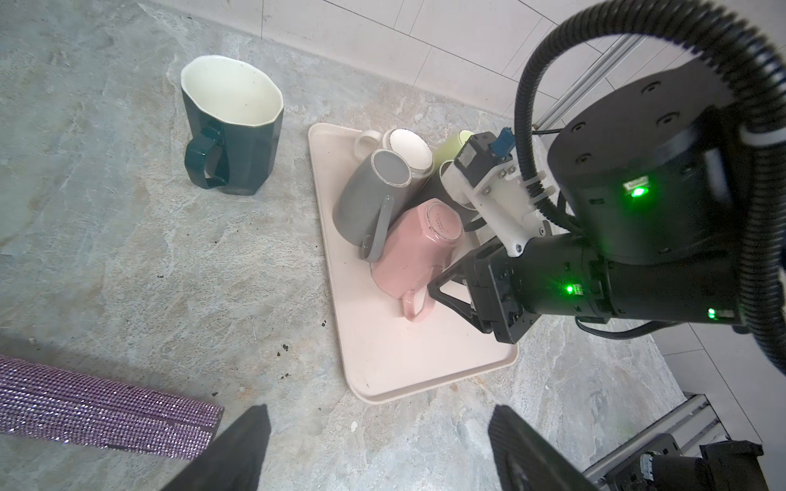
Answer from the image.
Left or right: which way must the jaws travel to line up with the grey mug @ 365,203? Left, as far as I can tell.
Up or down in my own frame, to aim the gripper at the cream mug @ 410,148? Go up.
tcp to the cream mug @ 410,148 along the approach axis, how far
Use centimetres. 33.8 cm or so.
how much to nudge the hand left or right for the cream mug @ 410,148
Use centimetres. Close to 4.8 cm to the right.
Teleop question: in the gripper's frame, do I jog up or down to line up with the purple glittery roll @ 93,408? It's down in the gripper's frame.
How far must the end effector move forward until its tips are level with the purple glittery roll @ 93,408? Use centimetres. The purple glittery roll @ 93,408 is 6.3 cm ahead.
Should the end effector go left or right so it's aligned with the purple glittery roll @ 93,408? Left, as far as I can tell.
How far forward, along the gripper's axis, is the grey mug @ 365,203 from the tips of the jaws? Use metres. About 0.250 m along the axis.
